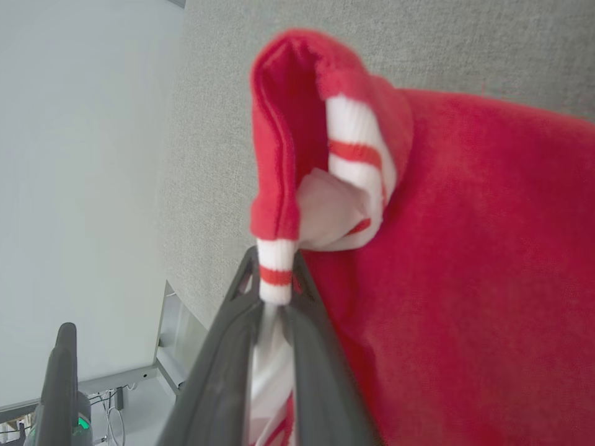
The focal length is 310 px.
For the spot at pixel (93, 135) and the spot at pixel (158, 374), which is farther from the camera?
Answer: the spot at pixel (158, 374)
What's the z-distance of the spot at pixel (39, 69) from the camera?
Answer: about 595 mm
In this picture, how far from the camera is the spot at pixel (224, 24)?
Answer: about 303 mm
Calculate the distance from the spot at pixel (563, 37) to the spot at pixel (66, 210).
Answer: about 906 mm
Which lies at the greater depth: the spot at pixel (563, 37) or the spot at pixel (66, 210)?
Answer: the spot at pixel (66, 210)
Looking at this photo, what's the depth of the spot at pixel (96, 132)?
Answer: about 703 mm
How far is it from the spot at pixel (224, 24) over to the spot at pixel (39, 69)?
Answer: about 570 mm
